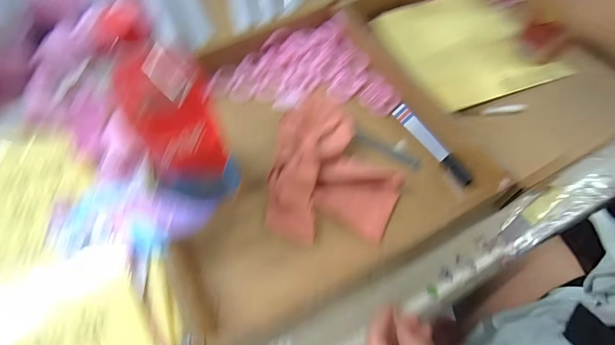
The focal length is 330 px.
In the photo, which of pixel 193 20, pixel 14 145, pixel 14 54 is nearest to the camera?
pixel 14 145

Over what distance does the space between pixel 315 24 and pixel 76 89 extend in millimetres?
337

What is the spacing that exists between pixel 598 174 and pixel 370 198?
0.947ft

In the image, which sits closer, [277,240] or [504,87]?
[277,240]

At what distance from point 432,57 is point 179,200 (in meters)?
0.422

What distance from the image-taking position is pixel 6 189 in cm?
36.2

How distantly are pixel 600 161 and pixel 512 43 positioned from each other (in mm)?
223

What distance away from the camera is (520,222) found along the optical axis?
1.270 feet

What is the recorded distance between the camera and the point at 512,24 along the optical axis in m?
0.533

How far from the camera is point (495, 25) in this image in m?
0.542

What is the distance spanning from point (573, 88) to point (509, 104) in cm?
15.5

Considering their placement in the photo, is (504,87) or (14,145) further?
(504,87)

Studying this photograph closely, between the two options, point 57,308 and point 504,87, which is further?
point 504,87

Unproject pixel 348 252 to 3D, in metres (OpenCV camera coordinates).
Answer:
(0.044, 0.087, 0.359)

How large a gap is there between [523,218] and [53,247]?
1.681ft

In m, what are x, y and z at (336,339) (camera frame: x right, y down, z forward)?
(0.028, 0.165, 0.327)

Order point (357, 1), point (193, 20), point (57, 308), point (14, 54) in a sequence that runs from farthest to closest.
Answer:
point (193, 20)
point (357, 1)
point (14, 54)
point (57, 308)

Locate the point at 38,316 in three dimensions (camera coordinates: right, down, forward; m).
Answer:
(-0.240, 0.129, 0.295)

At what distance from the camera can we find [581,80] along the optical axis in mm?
506

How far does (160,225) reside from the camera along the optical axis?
331 mm

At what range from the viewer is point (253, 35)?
49.3 centimetres

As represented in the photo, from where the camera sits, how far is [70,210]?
0.344m

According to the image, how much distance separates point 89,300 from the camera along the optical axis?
304mm
